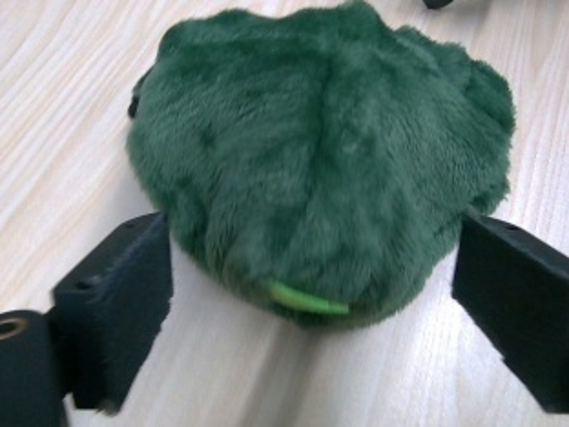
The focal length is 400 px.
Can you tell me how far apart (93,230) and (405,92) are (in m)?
0.15

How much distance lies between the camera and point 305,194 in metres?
0.12

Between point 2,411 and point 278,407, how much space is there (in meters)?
0.13

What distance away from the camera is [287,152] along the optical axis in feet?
0.41

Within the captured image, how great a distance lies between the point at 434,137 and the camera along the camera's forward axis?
0.14m

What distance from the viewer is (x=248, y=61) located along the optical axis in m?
0.14

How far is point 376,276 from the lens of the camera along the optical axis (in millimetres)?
125

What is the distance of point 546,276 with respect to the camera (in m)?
0.07

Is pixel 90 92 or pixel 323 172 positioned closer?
pixel 323 172

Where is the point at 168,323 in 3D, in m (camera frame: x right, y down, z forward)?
(-0.050, 0.047, 0.169)

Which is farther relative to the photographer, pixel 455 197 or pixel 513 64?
pixel 513 64

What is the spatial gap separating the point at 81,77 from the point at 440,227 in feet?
0.68

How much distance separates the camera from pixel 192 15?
241 millimetres

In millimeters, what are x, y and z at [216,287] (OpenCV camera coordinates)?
(-30, 33, 176)

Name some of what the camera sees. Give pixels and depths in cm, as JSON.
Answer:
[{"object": "dark green plush toy", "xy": [321, 165], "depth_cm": 12.6}]

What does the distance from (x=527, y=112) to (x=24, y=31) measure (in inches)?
11.66

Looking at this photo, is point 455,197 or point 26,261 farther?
point 26,261

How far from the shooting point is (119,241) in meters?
0.08
